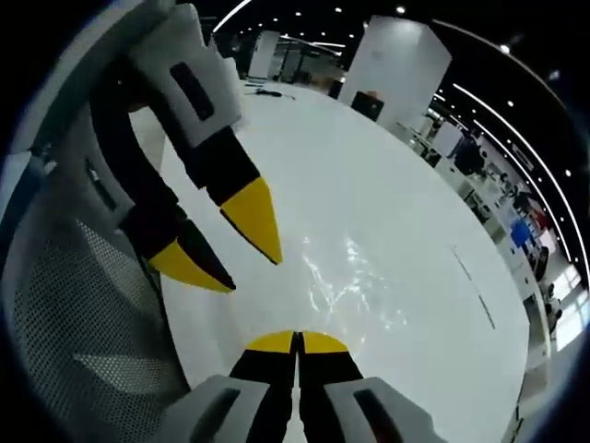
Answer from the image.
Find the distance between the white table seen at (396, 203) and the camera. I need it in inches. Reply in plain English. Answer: 16.5 inches from the camera.
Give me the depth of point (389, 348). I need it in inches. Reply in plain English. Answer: Somewhere near 7.6 inches.
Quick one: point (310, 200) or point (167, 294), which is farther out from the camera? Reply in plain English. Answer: I'd go with point (310, 200).
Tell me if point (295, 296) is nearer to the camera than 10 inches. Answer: yes
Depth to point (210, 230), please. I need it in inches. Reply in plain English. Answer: 9.2 inches from the camera.
